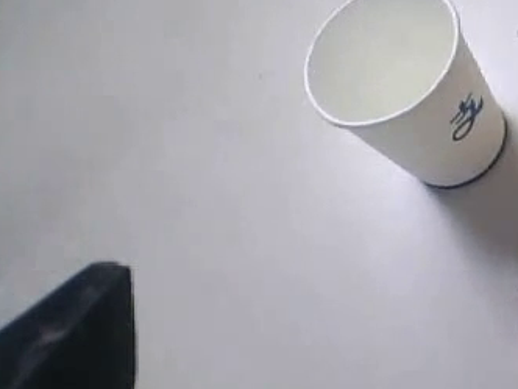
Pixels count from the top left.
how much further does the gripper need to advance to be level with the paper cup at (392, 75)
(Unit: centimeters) ~25.9 centimeters
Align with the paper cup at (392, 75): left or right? right
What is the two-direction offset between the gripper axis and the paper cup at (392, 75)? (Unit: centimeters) 1.9 centimeters to the right / 4.3 centimeters down
